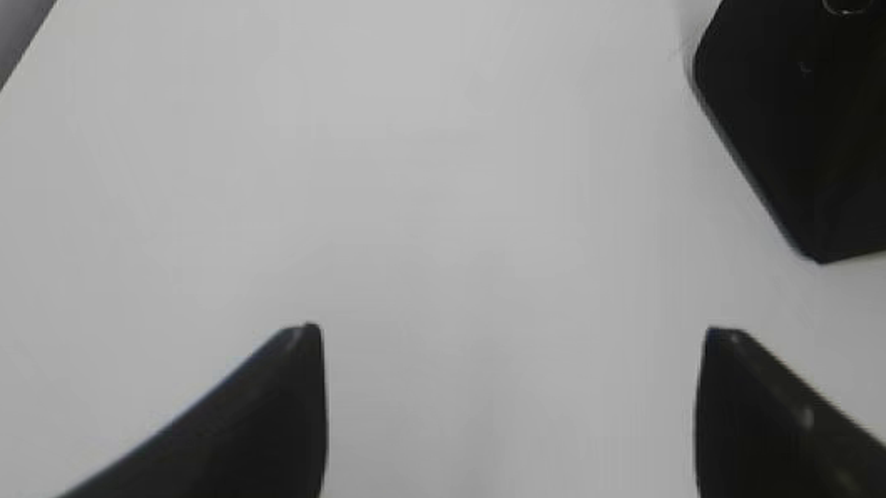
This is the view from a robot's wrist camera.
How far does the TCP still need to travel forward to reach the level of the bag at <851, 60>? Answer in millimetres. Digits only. 252
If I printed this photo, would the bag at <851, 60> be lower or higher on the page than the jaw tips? higher
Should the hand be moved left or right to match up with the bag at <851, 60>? right
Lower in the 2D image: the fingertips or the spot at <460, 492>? the spot at <460, 492>
